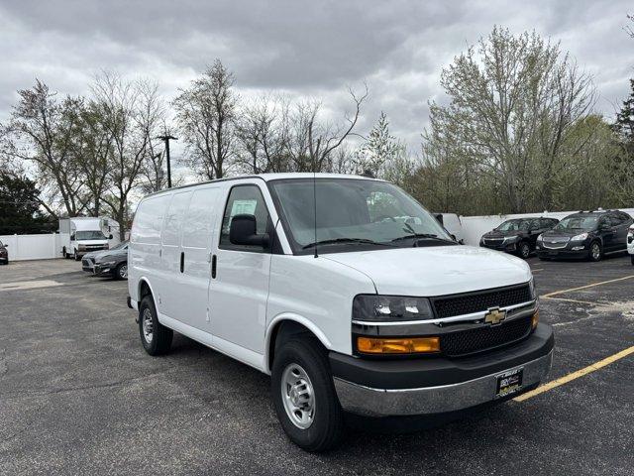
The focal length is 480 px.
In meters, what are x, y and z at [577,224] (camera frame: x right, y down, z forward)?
(8.84, -0.45, 16.47)

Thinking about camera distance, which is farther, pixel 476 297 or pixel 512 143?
pixel 512 143

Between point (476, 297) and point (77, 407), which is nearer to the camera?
point (476, 297)

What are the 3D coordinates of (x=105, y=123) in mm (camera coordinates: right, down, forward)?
(-16164, -8745, 37031)

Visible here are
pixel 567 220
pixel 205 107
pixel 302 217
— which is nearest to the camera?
pixel 302 217

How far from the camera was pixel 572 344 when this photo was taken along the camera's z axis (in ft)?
19.3

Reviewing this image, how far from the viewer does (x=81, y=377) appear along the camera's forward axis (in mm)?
5523

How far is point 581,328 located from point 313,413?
4.93 m

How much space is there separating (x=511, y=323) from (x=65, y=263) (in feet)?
109

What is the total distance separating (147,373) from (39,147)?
4206 cm

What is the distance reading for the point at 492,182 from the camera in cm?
2566

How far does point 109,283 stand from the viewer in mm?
16938

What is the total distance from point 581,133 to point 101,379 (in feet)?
83.5

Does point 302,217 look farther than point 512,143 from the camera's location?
No

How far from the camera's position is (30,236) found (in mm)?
40625

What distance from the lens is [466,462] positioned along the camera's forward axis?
3219mm

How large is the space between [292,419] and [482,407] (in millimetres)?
1348

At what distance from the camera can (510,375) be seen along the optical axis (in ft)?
10.4

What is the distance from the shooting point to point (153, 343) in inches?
244

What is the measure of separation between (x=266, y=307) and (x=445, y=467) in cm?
166

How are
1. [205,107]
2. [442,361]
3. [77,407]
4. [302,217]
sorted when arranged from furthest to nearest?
[205,107], [77,407], [302,217], [442,361]

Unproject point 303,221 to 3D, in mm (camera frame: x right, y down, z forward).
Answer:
(-105, -129, 3814)

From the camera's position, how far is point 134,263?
22.4ft
